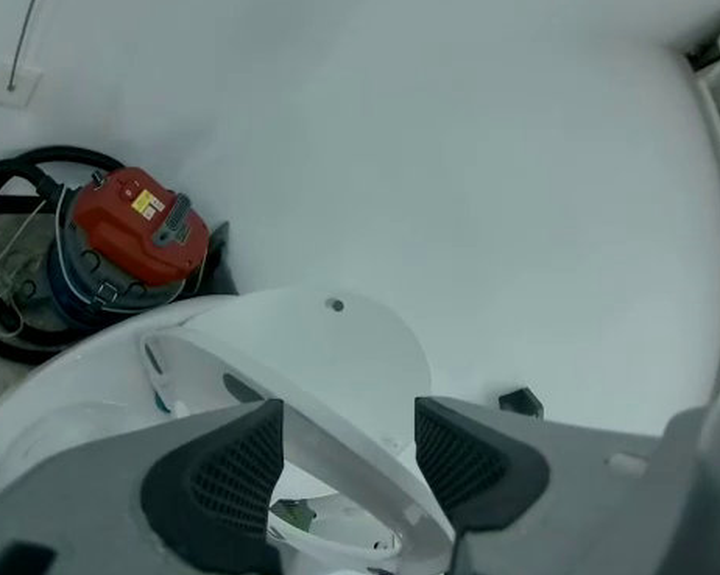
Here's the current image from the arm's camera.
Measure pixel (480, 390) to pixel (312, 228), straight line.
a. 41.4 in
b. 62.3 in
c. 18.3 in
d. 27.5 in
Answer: d
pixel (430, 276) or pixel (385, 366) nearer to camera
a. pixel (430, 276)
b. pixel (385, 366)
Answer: b
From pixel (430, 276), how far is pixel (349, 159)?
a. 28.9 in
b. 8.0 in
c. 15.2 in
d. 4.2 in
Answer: c
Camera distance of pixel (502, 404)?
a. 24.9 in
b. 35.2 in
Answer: a
